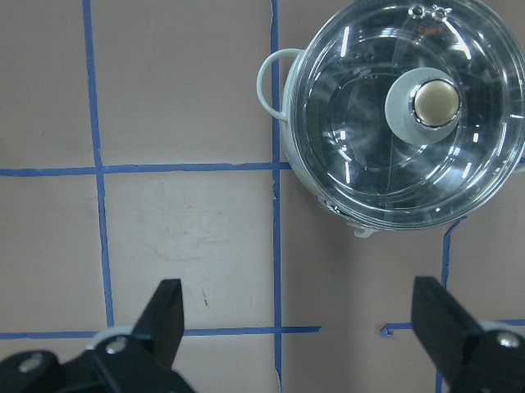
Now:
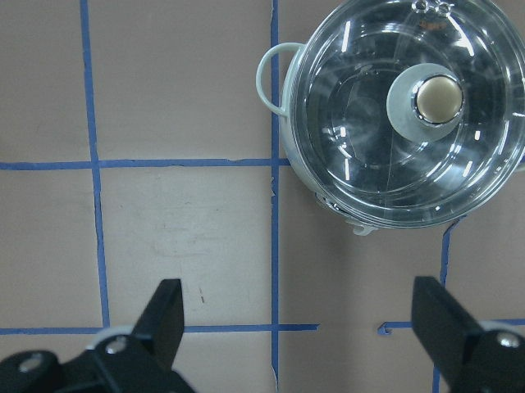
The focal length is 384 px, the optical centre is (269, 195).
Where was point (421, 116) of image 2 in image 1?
[418, 119]
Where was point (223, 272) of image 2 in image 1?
[226, 275]
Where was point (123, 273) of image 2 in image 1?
[127, 277]
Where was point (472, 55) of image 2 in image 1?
[469, 58]
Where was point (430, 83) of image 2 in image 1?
[427, 87]
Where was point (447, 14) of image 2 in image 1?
[443, 19]
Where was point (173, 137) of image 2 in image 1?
[175, 142]
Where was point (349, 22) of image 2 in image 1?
[347, 28]
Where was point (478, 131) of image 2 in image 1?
[476, 133]
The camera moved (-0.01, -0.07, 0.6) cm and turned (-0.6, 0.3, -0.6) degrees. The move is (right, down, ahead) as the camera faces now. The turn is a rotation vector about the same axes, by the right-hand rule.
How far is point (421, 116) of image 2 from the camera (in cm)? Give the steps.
In image 1: (418, 119)
Lens distortion: small
Corrected for the turn = (418, 119) rotated by (0.6, -0.3, 0.6) degrees = (417, 117)
Parallax in x = 417 - 421 = -4 px, too small to triangulate
Estimated depth: about 31.4 cm
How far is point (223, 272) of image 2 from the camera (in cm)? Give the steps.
In image 1: (226, 275)
Lens distortion: small
Corrected for the turn = (226, 275) rotated by (0.6, -0.3, 0.6) degrees = (223, 270)
Parallax in y = 270 - 272 = -2 px, too small to triangulate
Estimated depth: about 53.1 cm
